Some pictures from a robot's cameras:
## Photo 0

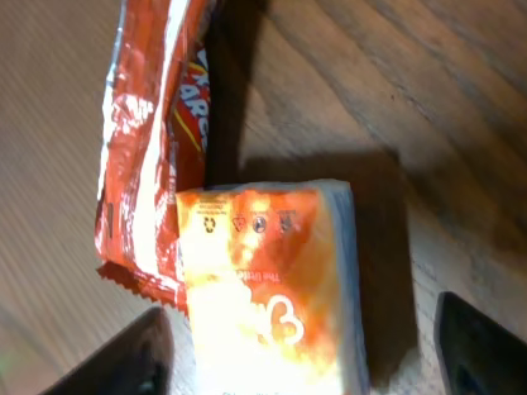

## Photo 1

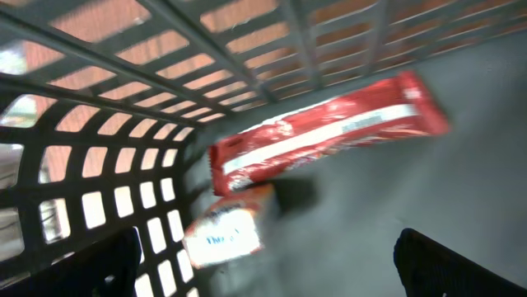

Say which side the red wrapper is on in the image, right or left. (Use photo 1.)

right

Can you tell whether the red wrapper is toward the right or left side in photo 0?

left

